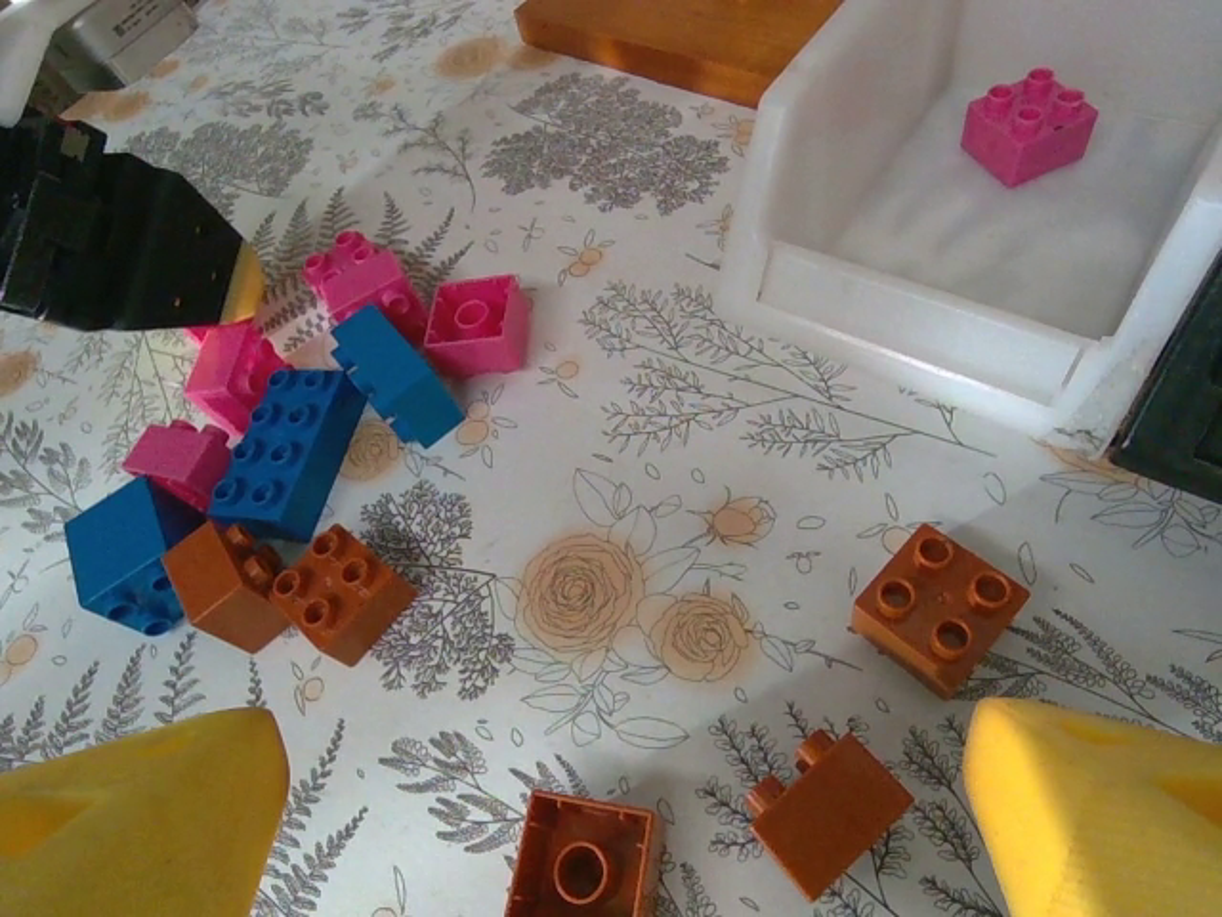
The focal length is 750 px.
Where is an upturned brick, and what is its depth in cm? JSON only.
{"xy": [579, 862], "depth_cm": 18.0}
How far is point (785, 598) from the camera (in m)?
0.22
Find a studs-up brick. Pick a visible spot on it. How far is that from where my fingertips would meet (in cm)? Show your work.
Where the fingertips would meet: pixel (626, 742), depth ≈ 9.3 cm
Studs-up brick: pixel (940, 610), depth ≈ 18.9 cm
Ahead = object depth - fingertip depth = 18.9 - 9.3 = 9.6 cm
Right of the fingertips ≈ 8.1 cm
Down from the fingertips ≈ 0.3 cm
Straight-line distance = √(ahead² + right² + down²) = √(9.6² + 8.1² + 0.3²) = 12.6 cm
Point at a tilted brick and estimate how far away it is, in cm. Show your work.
Pixel: (827, 810)
Opposite edges: (773, 855), (875, 757)
Size in the image = √((875 - 773)² + (855 - 757)²) = 141 px
True size ≈ 3.1 cm
Distance = focal length × true size / size in the image = 750 × 3.1 / 141 = 16.5 cm
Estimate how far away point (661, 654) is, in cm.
21.9
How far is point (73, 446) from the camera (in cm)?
32.2
